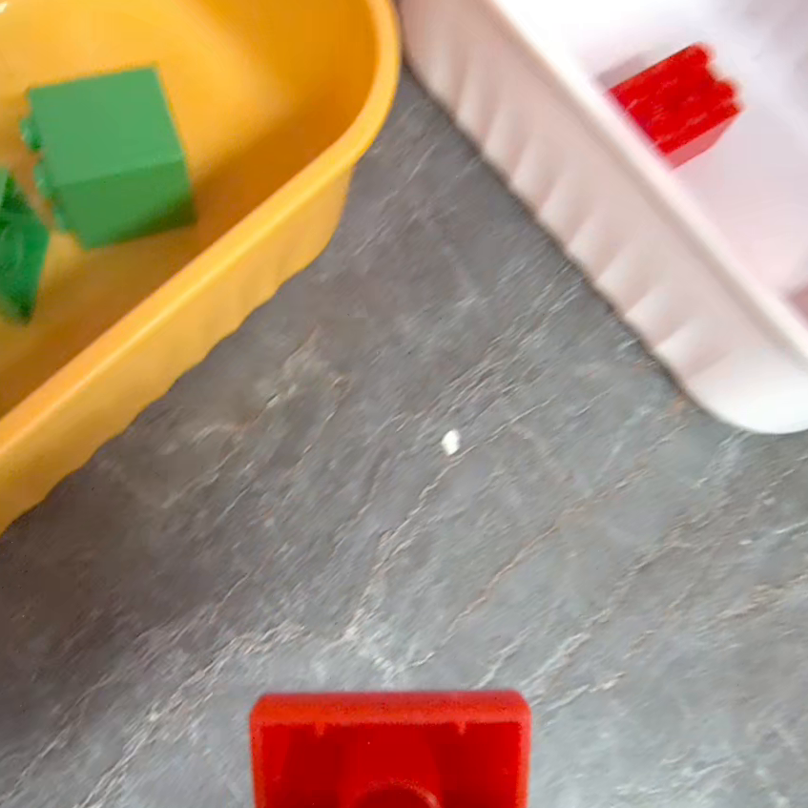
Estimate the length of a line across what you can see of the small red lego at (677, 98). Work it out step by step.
True size: about 3.4 cm
Edge pixels: (654, 66), (711, 144)
Apparent size = sqrt((711 - 654)^2 + (144 - 66)^2) = 97 px
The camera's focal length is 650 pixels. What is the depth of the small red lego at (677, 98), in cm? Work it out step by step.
Depth = focal length * true size / apparent size = 650 * 3.4 / 97 = 22.8 cm
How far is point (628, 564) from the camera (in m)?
0.224
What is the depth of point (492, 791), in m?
0.072
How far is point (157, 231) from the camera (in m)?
0.217
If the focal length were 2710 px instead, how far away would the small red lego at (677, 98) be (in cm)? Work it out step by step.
Depth = focal length * true size / apparent size = 2710 * 3.4 / 97 = 95.0 cm
